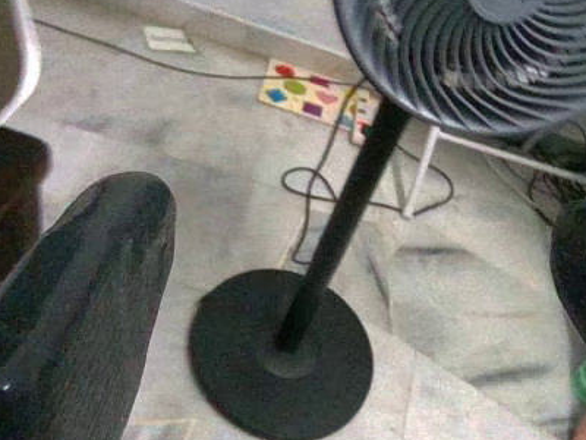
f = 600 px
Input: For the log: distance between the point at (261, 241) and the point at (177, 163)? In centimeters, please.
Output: Approximately 22.7 centimeters.
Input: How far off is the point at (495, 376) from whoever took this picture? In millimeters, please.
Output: I'd say 1052 millimeters.
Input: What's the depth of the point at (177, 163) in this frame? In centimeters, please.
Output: 114.9 centimeters.
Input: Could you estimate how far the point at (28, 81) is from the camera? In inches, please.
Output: Roughly 16.7 inches from the viewpoint.
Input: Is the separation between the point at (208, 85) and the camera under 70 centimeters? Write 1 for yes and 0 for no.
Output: 0
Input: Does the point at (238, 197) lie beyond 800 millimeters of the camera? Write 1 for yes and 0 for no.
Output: 1
